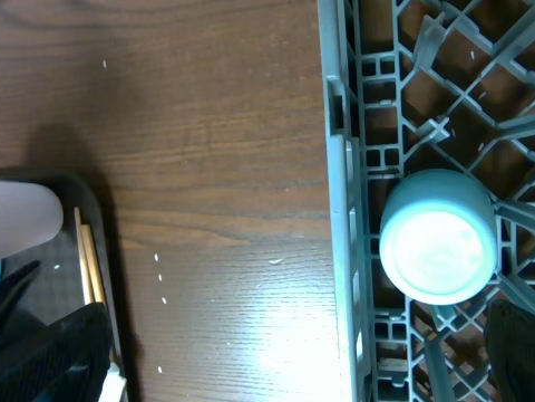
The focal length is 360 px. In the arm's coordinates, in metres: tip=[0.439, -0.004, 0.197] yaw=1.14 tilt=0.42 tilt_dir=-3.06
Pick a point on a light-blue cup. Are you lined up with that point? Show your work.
Light-blue cup: at (439, 227)
Spot straight below the gripper: (343, 252)
Offset right in the image ≈ 0.048 m
Offset up in the image ≈ 0.016 m
Image right, in the arm's axes = (cos(yaw), sin(yaw)) = (cos(1.14), sin(1.14)) = (0.418, 0.909)
Image up, in the arm's axes = (-sin(yaw), cos(yaw)) = (-0.909, 0.418)
Move = offset right * image right + offset up * image up = 0.048 * (0.418, 0.909) + 0.016 * (-0.909, 0.418) = (0.006, 0.050) m
New position = tip + move = (0.439, -0.004) + (0.006, 0.050) = (0.445, 0.046) m
Length of the move = sqrt(0.006^2 + 0.050^2) = 0.050 m
Lined up (within 0.02 m)? 0.050 >= 0.02, so no
